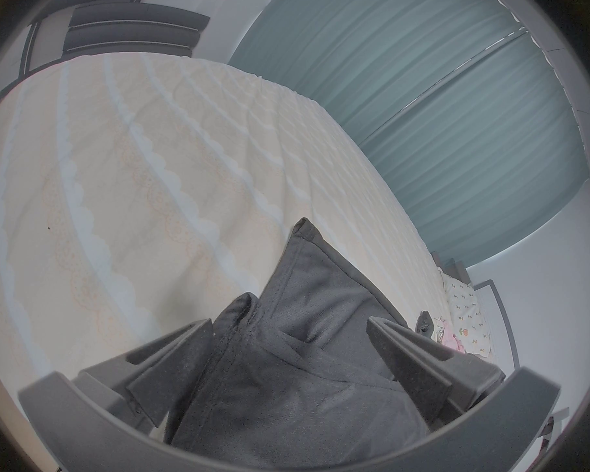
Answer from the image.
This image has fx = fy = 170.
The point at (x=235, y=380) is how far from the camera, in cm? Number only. 9
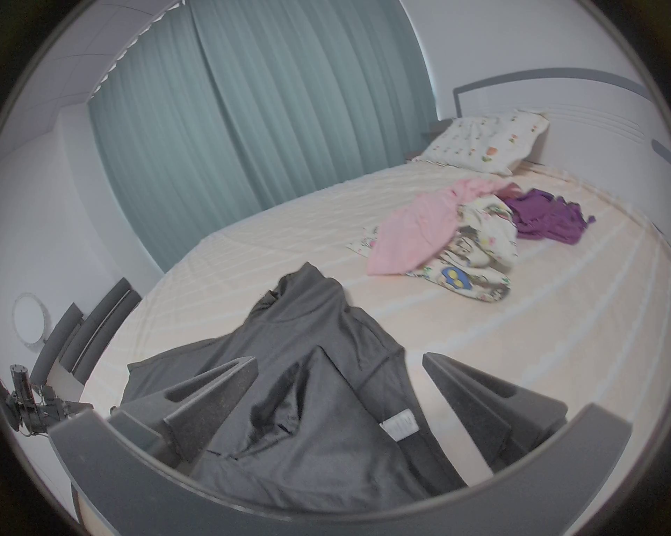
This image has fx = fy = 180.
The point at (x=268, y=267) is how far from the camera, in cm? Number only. 45
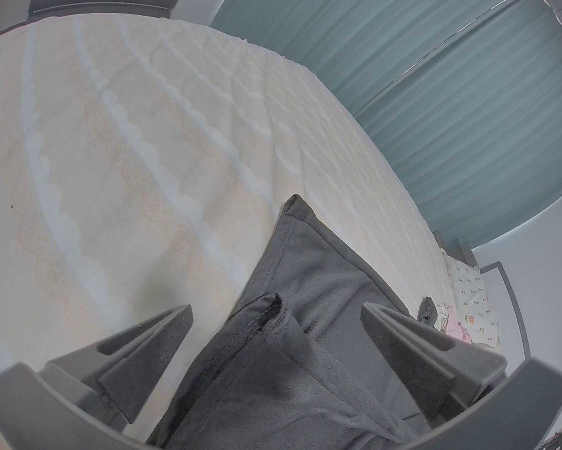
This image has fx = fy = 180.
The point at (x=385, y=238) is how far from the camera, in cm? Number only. 36
